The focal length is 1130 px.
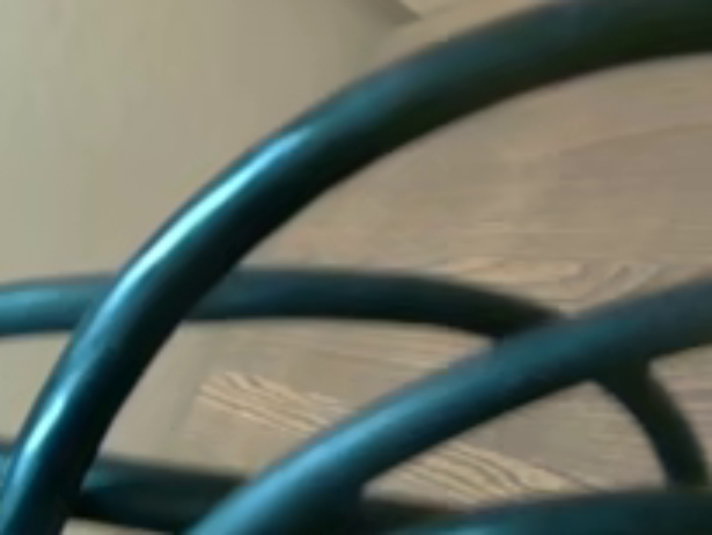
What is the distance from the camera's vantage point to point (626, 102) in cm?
73.3

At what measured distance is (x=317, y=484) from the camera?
83mm

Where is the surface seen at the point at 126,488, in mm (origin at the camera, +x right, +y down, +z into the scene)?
(-18, 18, 88)

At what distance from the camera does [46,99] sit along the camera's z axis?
1005 millimetres

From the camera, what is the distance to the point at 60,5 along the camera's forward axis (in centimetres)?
101.3

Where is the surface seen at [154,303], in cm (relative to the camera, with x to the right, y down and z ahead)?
(-1.5, 0.3, 8.1)

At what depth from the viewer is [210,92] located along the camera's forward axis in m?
1.08

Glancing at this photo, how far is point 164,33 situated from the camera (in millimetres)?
1058

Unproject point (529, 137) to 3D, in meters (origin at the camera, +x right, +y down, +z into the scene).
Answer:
(0.117, -0.089, 0.805)

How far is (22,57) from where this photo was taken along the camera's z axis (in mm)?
995

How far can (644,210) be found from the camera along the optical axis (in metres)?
0.66

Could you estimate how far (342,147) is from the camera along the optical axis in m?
0.08
